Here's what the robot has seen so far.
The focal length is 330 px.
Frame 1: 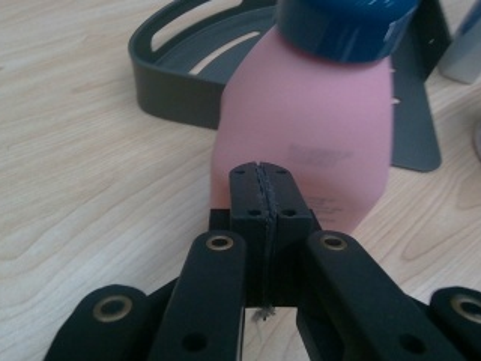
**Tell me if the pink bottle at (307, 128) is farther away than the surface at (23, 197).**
no

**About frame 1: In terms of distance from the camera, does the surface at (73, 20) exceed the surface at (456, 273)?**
yes

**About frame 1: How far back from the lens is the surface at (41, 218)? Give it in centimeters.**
Roughly 17.6 cm.

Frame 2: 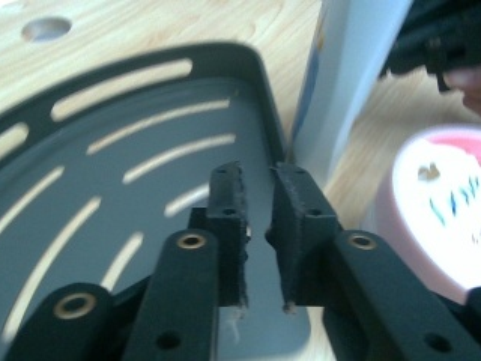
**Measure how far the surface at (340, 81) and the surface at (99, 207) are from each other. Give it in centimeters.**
My estimate is 15.9 cm.

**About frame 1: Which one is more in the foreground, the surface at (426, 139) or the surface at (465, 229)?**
The surface at (465, 229), I think.

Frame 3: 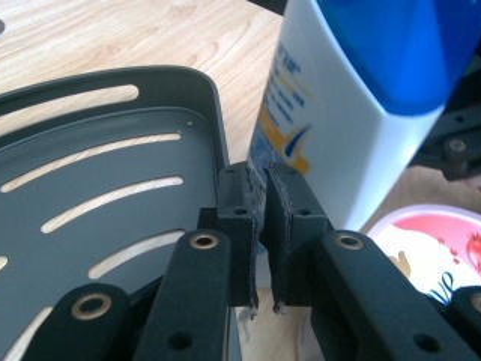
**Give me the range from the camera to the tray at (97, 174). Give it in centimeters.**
The tray at (97, 174) sits about 20.7 cm away.

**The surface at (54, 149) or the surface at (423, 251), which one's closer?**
It's the surface at (423, 251).

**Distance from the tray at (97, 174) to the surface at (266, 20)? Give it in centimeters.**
The distance is about 27.0 cm.

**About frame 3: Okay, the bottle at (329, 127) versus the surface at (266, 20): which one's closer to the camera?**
That would be the bottle at (329, 127).

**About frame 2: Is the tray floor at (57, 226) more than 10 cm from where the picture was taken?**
yes

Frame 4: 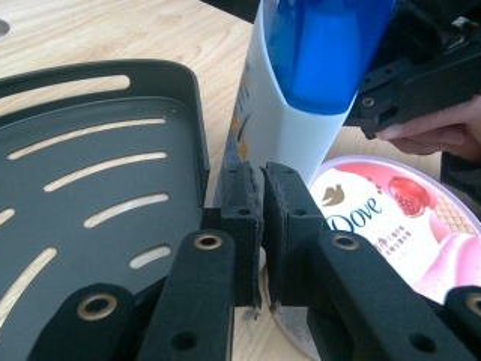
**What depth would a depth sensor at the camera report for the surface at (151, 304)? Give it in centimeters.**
The camera is 6.5 cm from the surface at (151, 304).

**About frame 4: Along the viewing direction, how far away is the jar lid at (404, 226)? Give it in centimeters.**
That's 15.7 cm.

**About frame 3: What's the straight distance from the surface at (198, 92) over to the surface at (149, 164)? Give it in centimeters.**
~6.3 cm

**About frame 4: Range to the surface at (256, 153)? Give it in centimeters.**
The camera is 14.6 cm from the surface at (256, 153).

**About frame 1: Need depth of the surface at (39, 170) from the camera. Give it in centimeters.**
That's 19.4 cm.

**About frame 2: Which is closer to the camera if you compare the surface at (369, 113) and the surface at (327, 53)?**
Closer: the surface at (327, 53)

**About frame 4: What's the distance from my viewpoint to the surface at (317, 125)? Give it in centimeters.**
12.6 cm or so.

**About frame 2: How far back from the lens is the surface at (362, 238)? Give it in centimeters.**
7.3 cm.

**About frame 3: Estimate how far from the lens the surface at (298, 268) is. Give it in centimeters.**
7.9 cm from the camera.

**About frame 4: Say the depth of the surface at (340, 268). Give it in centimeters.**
It's 6.4 cm away.

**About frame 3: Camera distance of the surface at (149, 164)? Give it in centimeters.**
Looks like 21.9 cm.

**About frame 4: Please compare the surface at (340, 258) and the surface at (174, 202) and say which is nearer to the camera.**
The surface at (340, 258) is closer to the camera.

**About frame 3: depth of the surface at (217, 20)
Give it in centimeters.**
The camera is 35.3 cm from the surface at (217, 20).

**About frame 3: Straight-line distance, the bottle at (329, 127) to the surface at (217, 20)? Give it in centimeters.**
That's roughly 29.4 cm.

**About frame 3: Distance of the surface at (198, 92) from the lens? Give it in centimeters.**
About 23.2 cm from the camera.

